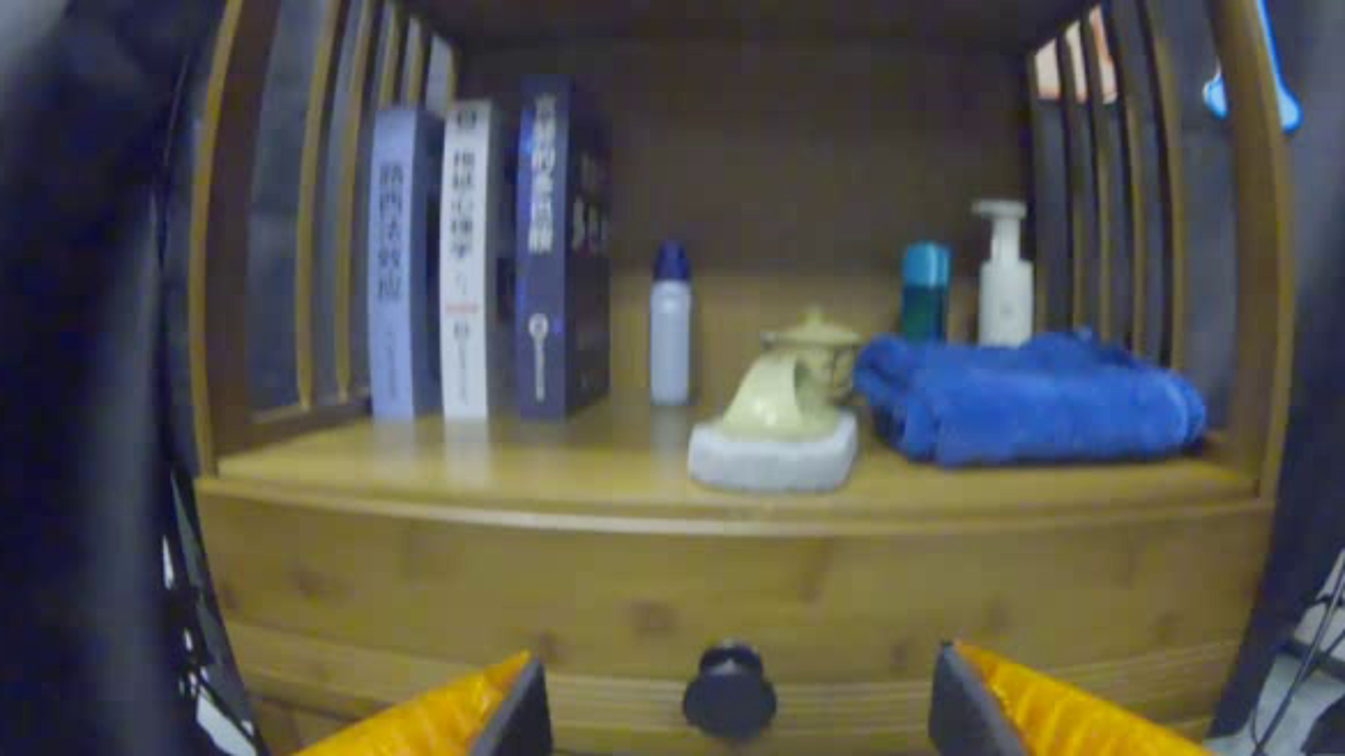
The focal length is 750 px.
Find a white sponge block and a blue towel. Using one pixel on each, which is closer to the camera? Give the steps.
White sponge block: pixel (738, 462), depth ≈ 33.0 cm
Blue towel: pixel (1055, 399), depth ≈ 36.4 cm
Depths: 33.0 < 36.4
Closer: white sponge block
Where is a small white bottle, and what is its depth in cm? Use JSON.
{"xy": [666, 261], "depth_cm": 57.2}
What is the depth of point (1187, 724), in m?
0.32
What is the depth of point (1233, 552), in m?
0.31
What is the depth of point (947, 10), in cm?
54.6
